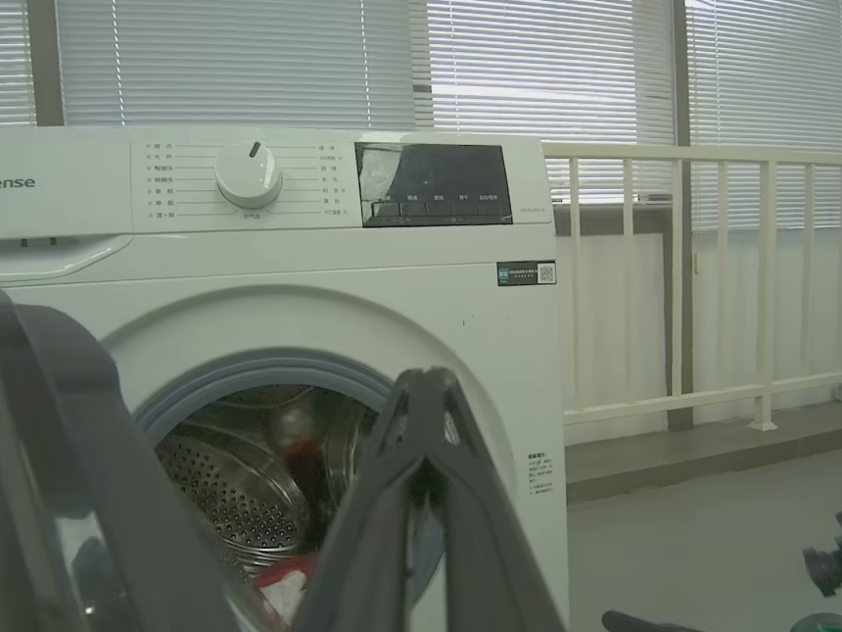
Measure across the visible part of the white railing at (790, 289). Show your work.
True size ~ 84.7 cm
Edges: (788, 390), (793, 150)
Apparent size = sqrt((793 - 788)**2 + (390 - 150)**2) = 240 px
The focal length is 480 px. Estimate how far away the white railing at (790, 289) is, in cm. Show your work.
Distance = focal length * true size / apparent size = 480 * 84.7 / 240 = 169.4 cm
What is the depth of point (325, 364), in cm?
45.0
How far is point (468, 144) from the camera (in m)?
0.465
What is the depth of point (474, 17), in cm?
151.2
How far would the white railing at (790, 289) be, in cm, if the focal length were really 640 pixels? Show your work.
Distance = focal length * true size / apparent size = 640 * 84.7 / 240 = 225.9 cm
